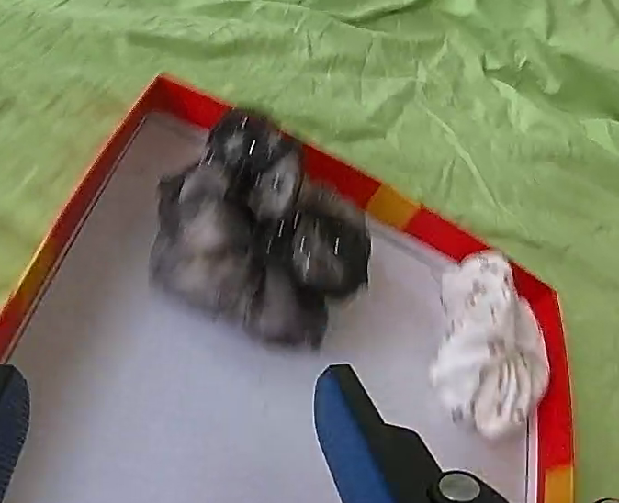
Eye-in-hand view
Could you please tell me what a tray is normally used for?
A tray is normally used for holding or carrying items together.
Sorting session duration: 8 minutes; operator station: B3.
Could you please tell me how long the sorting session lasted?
The sorting session lasted 8 minutes.
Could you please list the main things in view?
Dark bunched items, white patterned fabric bundle, red-rimmed tray, green cloth, gripper jaws
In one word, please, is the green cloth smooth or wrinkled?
Wrinkled
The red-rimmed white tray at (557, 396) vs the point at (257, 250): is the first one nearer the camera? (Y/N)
N.
